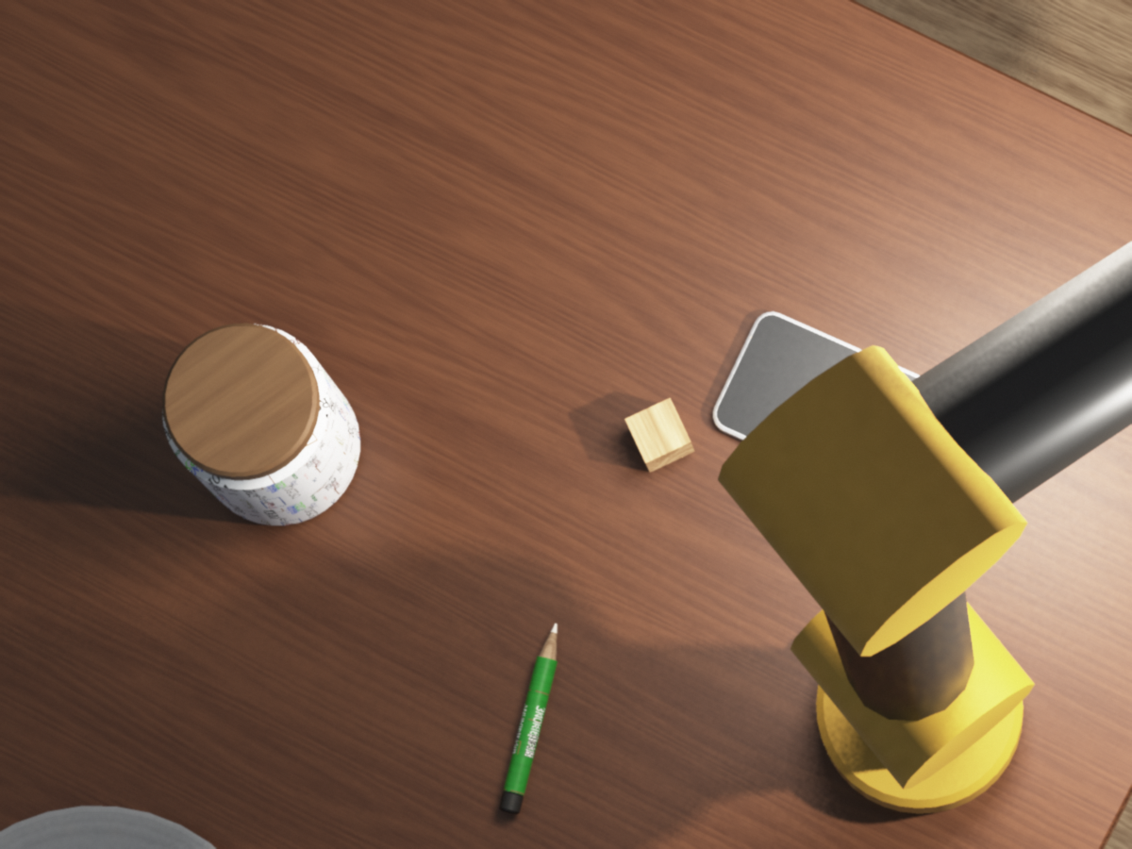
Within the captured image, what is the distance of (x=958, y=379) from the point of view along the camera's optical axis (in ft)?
5.750

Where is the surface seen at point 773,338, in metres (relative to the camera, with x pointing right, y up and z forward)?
(0.114, 0.048, 2.424)

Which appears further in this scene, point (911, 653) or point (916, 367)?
point (916, 367)

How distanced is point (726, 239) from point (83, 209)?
365mm

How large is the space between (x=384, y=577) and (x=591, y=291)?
0.646 ft

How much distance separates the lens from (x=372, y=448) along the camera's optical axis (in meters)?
2.444

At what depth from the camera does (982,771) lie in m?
2.339

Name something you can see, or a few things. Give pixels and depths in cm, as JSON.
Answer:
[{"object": "jar", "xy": [260, 424], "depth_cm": 231.3}, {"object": "marker", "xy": [530, 726], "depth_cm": 239.2}]

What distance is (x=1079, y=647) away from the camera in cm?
238.1

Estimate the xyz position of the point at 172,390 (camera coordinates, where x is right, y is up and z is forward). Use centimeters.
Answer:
(-20.8, 1.8, 232.1)

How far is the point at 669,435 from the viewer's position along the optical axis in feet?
7.873

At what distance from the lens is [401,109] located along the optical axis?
2480mm

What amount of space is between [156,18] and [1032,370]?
34.67 inches

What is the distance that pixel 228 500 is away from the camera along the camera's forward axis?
7.803 feet

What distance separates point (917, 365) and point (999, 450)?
68.2 centimetres

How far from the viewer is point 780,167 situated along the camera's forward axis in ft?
8.041

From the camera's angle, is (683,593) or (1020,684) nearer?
(1020,684)

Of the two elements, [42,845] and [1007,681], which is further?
[42,845]
